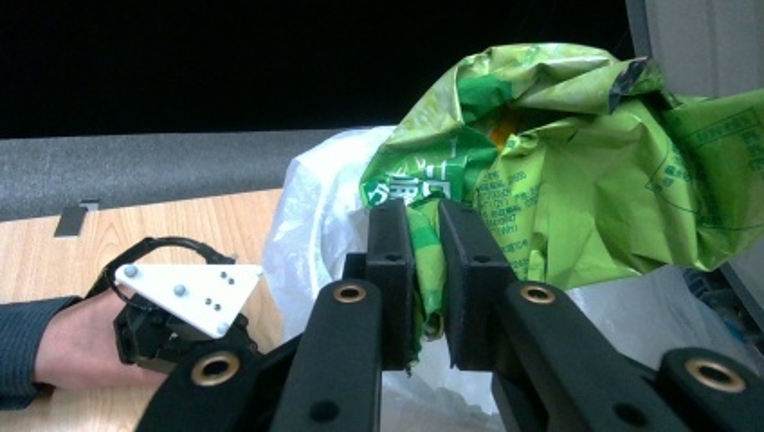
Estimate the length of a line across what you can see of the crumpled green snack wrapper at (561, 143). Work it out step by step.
Actual span: about 7.3 cm
Edges: (539, 43), (593, 284)
Span in pixels = sqrt((593 - 539)^2 + (284 - 43)^2) = 247 px
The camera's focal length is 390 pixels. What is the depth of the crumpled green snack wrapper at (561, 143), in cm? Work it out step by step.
Distance = focal length * actual span / span in pixels = 390 * 7.3 / 247 = 11.5 cm
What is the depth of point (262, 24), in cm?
108.3
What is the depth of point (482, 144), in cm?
11.8
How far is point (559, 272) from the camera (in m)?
0.116
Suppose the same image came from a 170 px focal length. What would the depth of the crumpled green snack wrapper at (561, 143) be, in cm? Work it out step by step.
Distance = focal length * actual span / span in pixels = 170 * 7.3 / 247 = 5.0 cm
